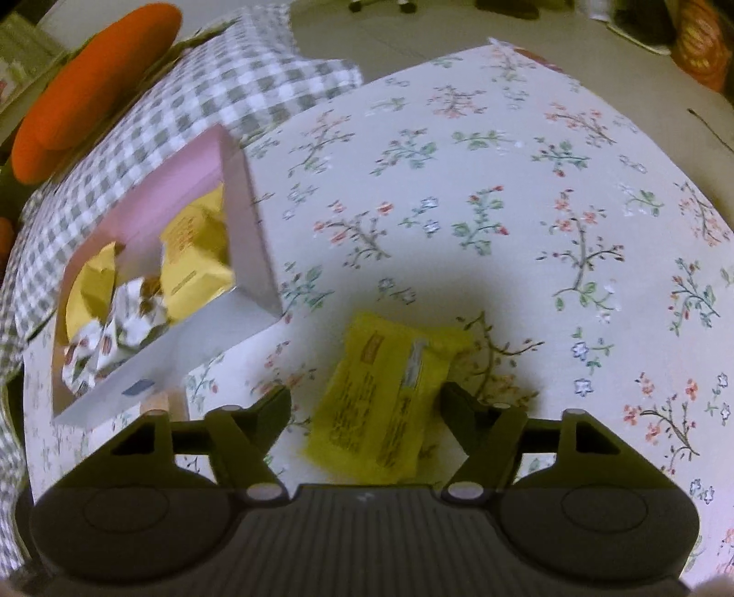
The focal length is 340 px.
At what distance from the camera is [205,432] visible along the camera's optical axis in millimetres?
81

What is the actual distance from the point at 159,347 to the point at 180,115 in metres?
0.249

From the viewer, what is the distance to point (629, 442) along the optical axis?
0.118 m

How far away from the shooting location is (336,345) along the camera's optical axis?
0.184 meters

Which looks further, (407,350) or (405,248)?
(405,248)

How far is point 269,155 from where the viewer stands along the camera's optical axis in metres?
0.272

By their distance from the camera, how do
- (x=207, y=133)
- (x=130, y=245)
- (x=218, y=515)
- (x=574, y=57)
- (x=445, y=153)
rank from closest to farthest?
(x=218, y=515) → (x=445, y=153) → (x=207, y=133) → (x=130, y=245) → (x=574, y=57)

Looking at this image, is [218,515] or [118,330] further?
[118,330]

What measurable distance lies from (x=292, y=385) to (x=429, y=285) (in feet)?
0.304

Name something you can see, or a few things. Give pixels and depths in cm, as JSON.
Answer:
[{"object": "pink box", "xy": [248, 216], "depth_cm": 22.1}, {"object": "yellow packet", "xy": [390, 395], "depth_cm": 12.8}]

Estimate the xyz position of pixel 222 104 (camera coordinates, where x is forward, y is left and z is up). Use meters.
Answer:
(0.266, 0.138, 0.200)

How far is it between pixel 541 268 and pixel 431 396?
0.095 meters

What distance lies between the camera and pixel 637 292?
0.464 ft

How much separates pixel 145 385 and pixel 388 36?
50.43 inches

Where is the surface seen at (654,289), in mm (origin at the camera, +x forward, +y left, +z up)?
(138, -161, 12)

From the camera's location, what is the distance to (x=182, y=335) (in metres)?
0.174

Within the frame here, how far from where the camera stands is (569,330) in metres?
0.148

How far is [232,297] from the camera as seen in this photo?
0.166m
